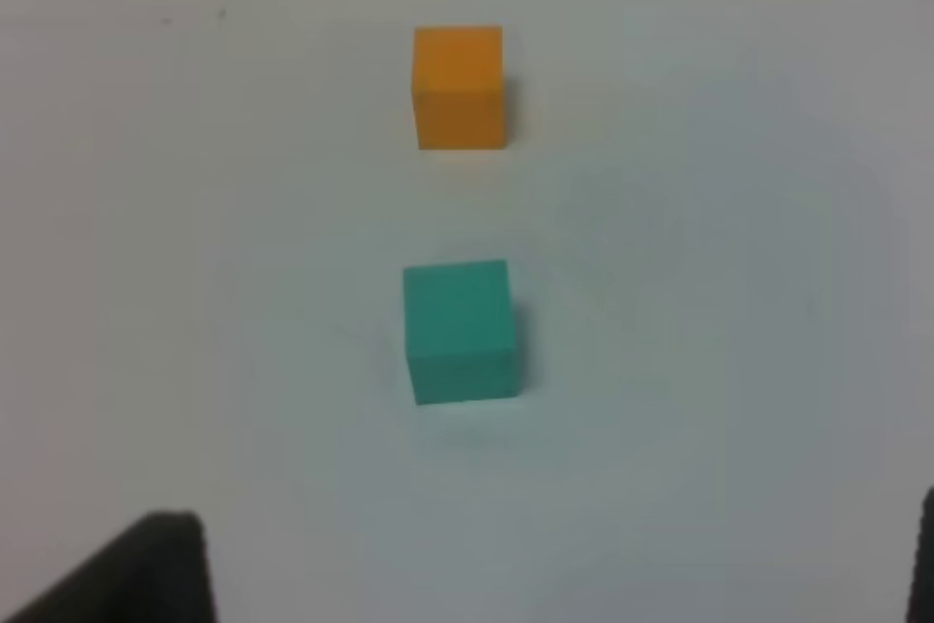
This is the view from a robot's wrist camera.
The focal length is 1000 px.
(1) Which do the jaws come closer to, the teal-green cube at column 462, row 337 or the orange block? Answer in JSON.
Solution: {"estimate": "teal-green cube"}
